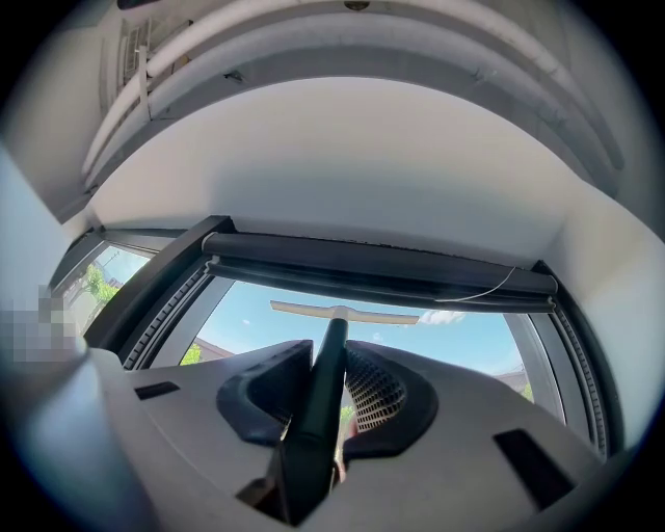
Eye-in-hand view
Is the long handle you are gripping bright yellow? No, the handle is dark, not bright yellow.
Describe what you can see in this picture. My gripper holds a dark-handled tool with a wide, pale, T-shaped head up towards a dark-framed window, with blue sky outside and pale pipes overhead.
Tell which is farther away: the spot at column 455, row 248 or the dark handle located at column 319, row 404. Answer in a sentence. The spot at column 455, row 248 is farther.
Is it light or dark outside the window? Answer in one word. Light
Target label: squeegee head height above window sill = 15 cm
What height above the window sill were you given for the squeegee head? The given height above the window sill is 15 cm.
